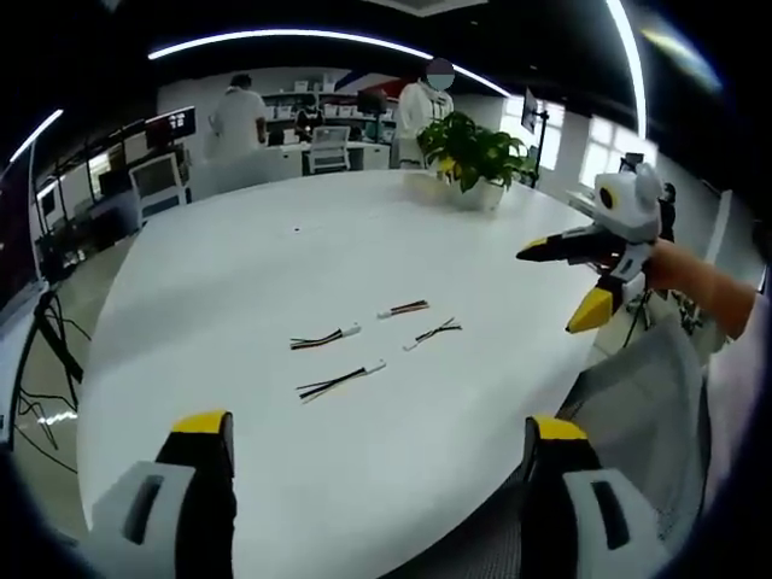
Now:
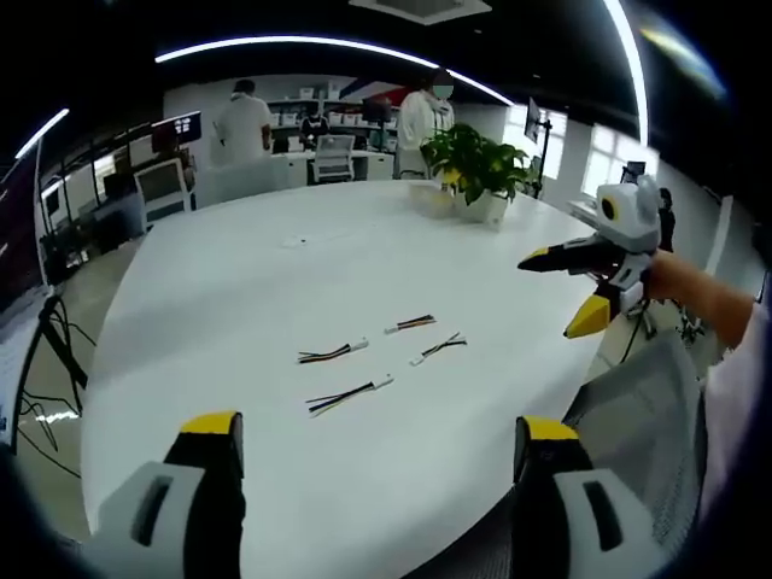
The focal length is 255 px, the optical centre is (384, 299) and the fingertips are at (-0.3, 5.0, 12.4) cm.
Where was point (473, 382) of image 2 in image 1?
[468, 369]
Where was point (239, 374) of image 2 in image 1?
[231, 363]
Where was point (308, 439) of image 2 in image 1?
[298, 427]
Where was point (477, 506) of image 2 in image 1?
[475, 497]
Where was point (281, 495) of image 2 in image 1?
[272, 484]
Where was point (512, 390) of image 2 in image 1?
[509, 379]
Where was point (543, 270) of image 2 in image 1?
[541, 260]
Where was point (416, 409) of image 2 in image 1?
[410, 395]
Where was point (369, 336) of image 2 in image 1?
[361, 322]
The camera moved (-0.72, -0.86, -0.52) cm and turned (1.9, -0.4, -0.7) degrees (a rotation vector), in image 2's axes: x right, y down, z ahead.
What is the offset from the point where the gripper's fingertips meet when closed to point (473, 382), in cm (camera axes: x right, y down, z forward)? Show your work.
In image 1: (468, 369)
Lens distortion: small
With the camera's turn undone = (468, 369) rotated by (-1.9, 0.4, 0.7) degrees = (470, 379)
Disparity in x = 470 - 473 = -3 px, too small to triangulate
Depth by eye: about 28.6 cm
Right of the camera: about 10.9 cm
Down from the camera: about 10.1 cm
Offset = (right, down, depth) - fingertips = (10.9, 10.1, 28.6) - (-0.3, 5.0, 12.4) = (11.2, 5.1, 16.2) cm
Between the fingers? no
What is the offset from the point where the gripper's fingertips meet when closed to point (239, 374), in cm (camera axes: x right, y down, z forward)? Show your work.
In image 1: (231, 363)
Lens distortion: too large to triangulate
Depth by eye: about 26.3 cm
Right of the camera: about -17.5 cm
Down from the camera: about 9.0 cm
Offset = (right, down, depth) - fingertips = (-17.5, 9.0, 26.3) - (-0.3, 5.0, 12.4) = (-17.2, 4.0, 13.9) cm
Between the fingers? no
